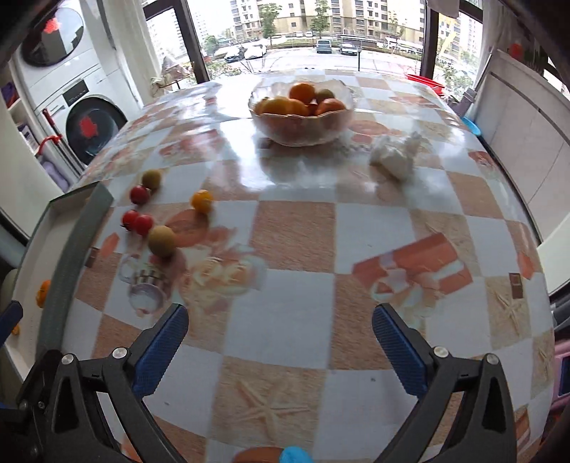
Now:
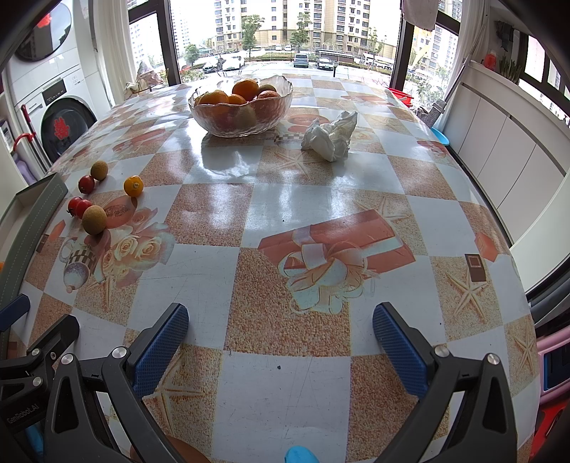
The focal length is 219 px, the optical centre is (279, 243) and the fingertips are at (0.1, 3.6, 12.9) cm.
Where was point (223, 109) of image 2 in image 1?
[292, 120]
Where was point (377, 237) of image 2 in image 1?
[445, 260]
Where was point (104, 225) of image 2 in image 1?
[173, 244]
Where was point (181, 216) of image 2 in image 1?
[266, 237]
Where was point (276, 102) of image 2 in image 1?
[345, 115]
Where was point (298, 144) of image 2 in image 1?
[365, 157]
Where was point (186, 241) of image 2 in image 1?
[278, 266]
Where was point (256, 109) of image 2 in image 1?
[325, 121]
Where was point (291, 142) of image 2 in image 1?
[359, 155]
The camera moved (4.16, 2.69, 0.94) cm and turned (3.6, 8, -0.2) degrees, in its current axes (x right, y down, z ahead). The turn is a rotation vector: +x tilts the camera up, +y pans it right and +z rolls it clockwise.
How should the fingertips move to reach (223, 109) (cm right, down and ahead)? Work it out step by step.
Same point in image 1: (292, 120)
Lens distortion: too large to triangulate
Depth ~ 17.6 cm
Right of the camera ~ -5.4 cm
Down from the camera ~ -12.7 cm
From the fingertips = (right, down, depth) - fingertips = (-5.4, -12.7, 17.6) - (0.1, 3.6, 12.9) = (-5.5, -16.3, 4.7) cm
If I closed now, would that point be between the fingertips? no
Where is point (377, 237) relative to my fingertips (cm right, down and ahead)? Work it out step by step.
Same point in image 1: (445, 260)
Lens distortion: too large to triangulate
Depth ~ 14.1 cm
Right of the camera ~ 6.8 cm
Down from the camera ~ -0.4 cm
From the fingertips = (right, down, depth) - fingertips = (6.8, -0.4, 14.1) - (0.1, 3.6, 12.9) = (6.7, -4.0, 1.2) cm
If I closed now, would that point be between the fingertips? no
